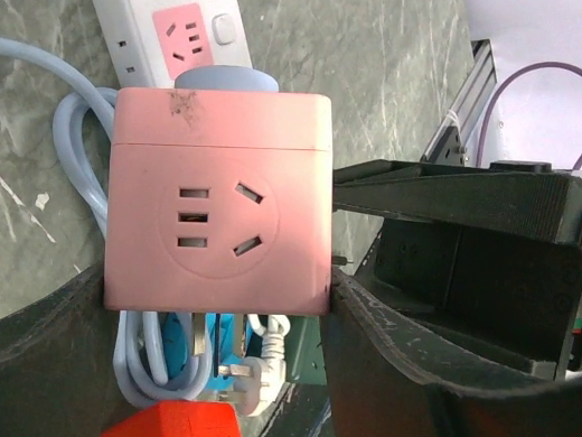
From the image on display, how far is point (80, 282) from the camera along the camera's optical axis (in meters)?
0.116

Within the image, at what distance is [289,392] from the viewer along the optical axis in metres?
0.404

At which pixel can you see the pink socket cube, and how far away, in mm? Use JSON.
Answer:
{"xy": [217, 206], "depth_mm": 120}

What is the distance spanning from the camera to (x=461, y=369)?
74 millimetres

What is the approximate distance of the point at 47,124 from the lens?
22.2 cm

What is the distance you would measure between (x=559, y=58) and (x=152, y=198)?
0.747 meters

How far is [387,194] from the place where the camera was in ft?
0.643

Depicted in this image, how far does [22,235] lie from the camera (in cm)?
21.7

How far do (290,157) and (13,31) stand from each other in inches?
6.47

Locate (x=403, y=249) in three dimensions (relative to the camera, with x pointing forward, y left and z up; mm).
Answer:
(237, -53, -15)

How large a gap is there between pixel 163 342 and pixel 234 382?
4.7 centimetres

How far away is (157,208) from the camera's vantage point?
0.118 meters

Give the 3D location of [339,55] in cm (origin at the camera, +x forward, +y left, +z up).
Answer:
(42.2, -4.1, 14.1)

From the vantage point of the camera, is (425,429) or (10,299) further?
(10,299)

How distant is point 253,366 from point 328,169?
17.7 cm

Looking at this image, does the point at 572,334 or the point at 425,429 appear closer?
the point at 425,429

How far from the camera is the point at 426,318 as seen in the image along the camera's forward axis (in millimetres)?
197

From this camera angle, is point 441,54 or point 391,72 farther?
point 441,54
